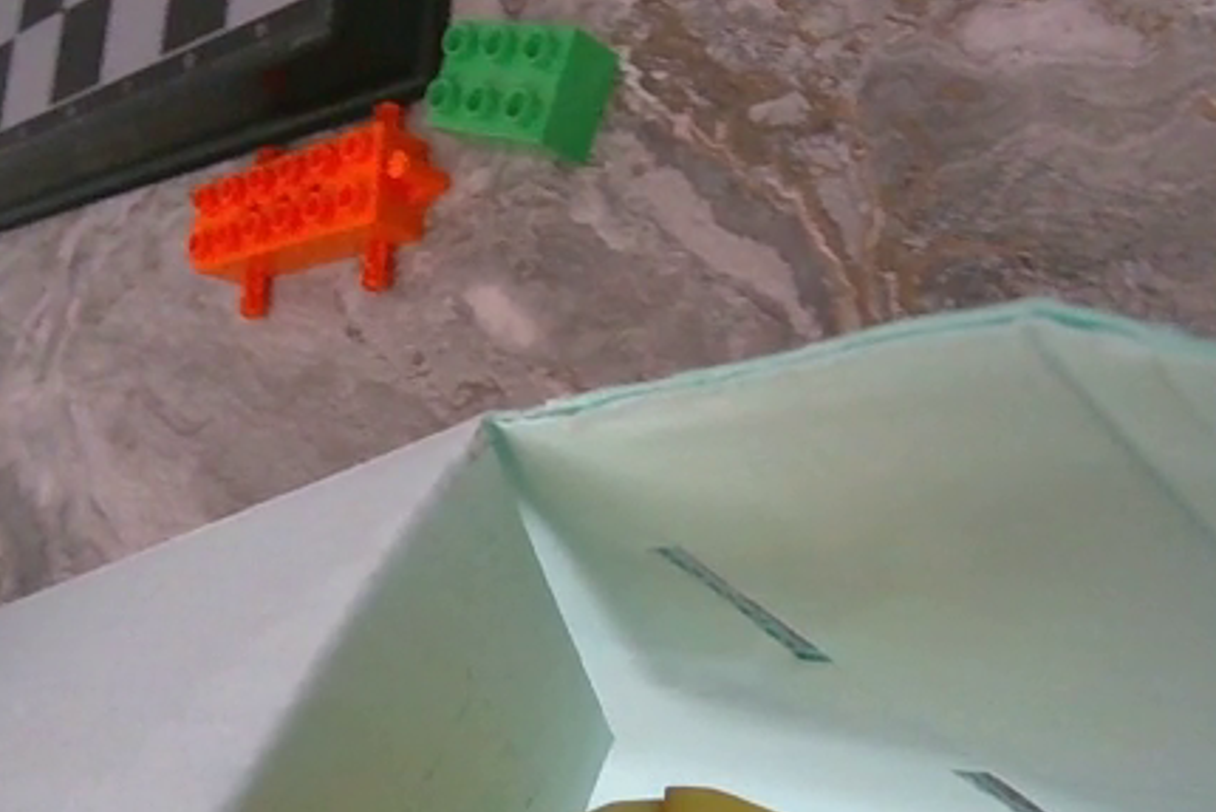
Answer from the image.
Which object has less sideways clearance from the picture's left border, the orange brick at (x=315, y=210) or the green brick at (x=521, y=86)?
the orange brick
Cropping in from just one edge, from which edge, bottom or top, would the green brick at (x=521, y=86) survive longer than the orange brick at (x=315, y=210)?
bottom
In pixel coordinates with the origin at the top-left and y increasing downward, which has the larger y value: the green brick at (x=521, y=86) or the orange brick at (x=315, y=210)?
the orange brick
Pulling a string tight with the orange brick at (x=315, y=210) as the anchor and the green brick at (x=521, y=86) as the far end, which way does it stretch in the image, left or right?
right
